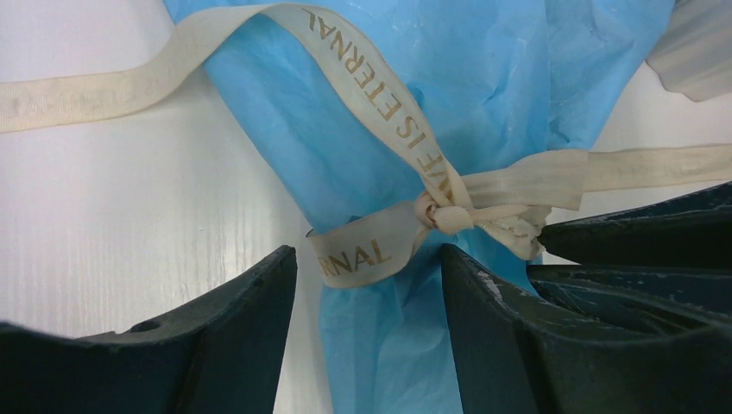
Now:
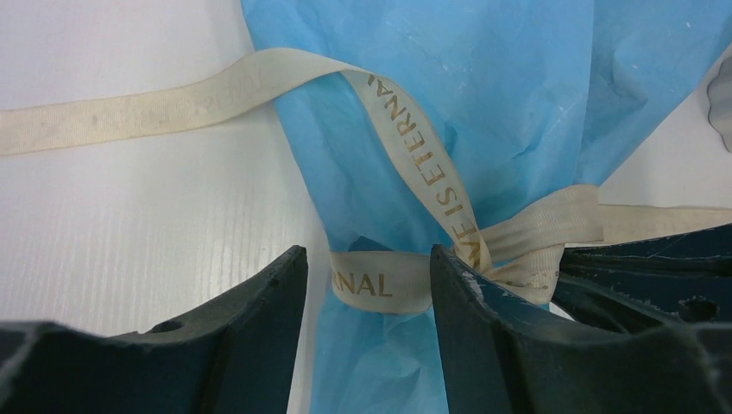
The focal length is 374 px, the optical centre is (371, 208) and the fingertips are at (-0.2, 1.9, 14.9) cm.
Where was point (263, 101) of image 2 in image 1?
[197, 64]
